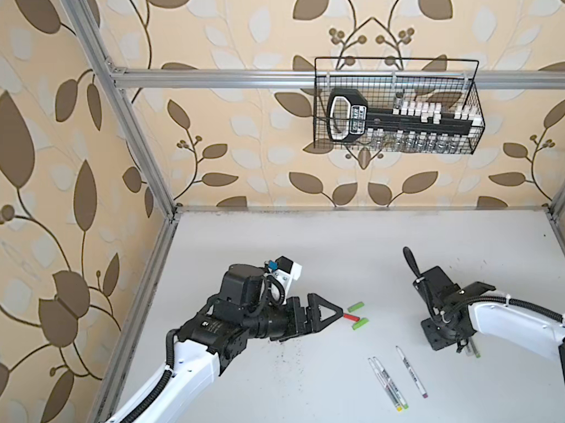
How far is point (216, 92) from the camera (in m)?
0.994
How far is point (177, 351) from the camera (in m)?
0.545
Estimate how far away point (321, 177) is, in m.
1.198
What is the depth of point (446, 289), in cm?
75.4
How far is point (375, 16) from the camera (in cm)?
86.5
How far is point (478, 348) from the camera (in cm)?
93.6
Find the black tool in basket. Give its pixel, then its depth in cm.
(351, 117), 86.0 cm
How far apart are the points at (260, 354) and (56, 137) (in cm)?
61.8
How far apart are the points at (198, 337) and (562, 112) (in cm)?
99.7
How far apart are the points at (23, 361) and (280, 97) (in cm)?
76.6
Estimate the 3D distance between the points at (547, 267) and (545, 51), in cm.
54.1
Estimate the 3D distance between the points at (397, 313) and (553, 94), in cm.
65.5
